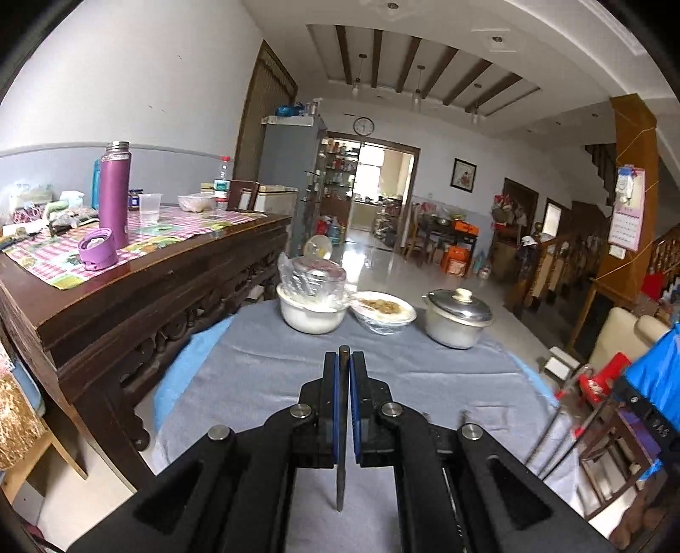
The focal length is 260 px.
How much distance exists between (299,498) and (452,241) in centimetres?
452.7

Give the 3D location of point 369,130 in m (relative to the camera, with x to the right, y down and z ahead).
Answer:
(0.548, -2.955, 4.111)

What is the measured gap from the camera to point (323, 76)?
116.10 inches

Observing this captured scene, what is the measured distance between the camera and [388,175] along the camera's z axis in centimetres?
455.6

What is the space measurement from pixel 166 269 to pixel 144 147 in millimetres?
1394

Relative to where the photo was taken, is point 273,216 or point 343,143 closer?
point 273,216

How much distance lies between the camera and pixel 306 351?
54.7cm

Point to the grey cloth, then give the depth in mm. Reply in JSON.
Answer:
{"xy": [264, 374], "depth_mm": 451}

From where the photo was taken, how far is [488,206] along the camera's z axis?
14.226 ft

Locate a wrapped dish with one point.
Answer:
[383, 313]

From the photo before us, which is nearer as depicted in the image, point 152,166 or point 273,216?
point 273,216

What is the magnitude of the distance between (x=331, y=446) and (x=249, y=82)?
2989 millimetres

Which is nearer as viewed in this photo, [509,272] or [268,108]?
[268,108]

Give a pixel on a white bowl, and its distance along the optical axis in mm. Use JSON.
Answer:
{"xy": [313, 315], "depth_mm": 582}

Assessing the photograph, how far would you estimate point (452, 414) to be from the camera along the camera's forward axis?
1.380 feet

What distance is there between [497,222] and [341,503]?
5464 mm

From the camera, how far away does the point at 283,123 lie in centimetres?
258.2

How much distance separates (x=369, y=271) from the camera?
3341 millimetres

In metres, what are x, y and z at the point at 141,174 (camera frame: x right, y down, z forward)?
(-1.195, -0.711, 1.115)

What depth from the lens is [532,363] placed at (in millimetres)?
1757

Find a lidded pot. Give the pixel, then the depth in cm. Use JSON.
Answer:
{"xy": [457, 317], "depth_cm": 61.3}
